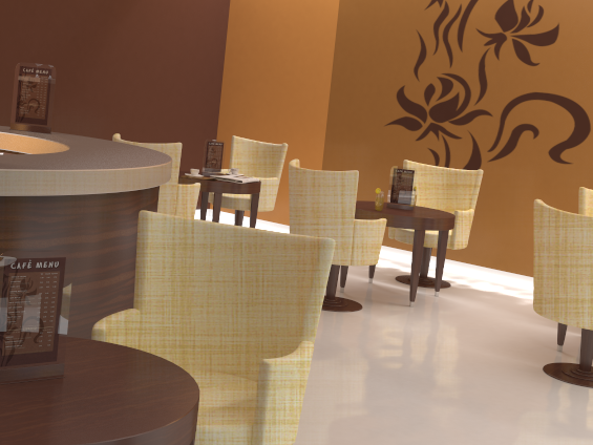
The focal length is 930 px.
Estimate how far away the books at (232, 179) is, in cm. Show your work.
Endpoints: (204, 176), (260, 179)
Physical size ≈ 49.4 cm
Size in pixels = √((260 - 204)² + (179 - 176)²) = 56 px
Distance from the camera = focal length × physical size / size in pixels = 930 × 49.4 / 56 = 820.4 cm
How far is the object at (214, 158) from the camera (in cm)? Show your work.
Endpoints: (212, 139), (208, 176)
Physical size ≈ 33.8 cm
Size in pixels = √((212 - 208)² + (176 - 139)²) = 37 px
Distance from the camera = focal length × physical size / size in pixels = 930 × 33.8 / 37 = 849.6 cm
